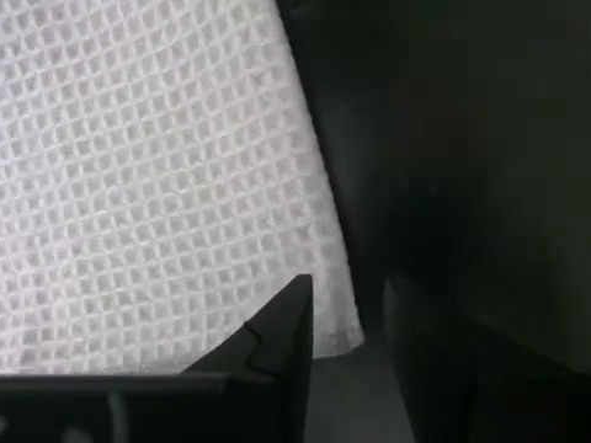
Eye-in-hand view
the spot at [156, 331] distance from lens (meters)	0.142
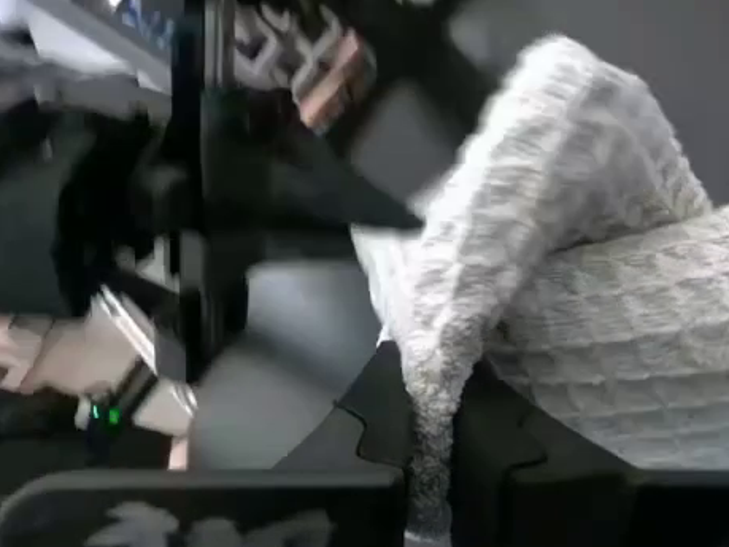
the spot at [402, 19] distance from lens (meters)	0.447
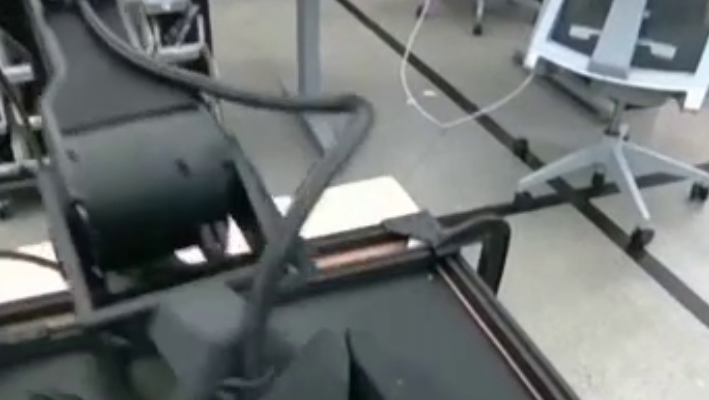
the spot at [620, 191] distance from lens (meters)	2.297
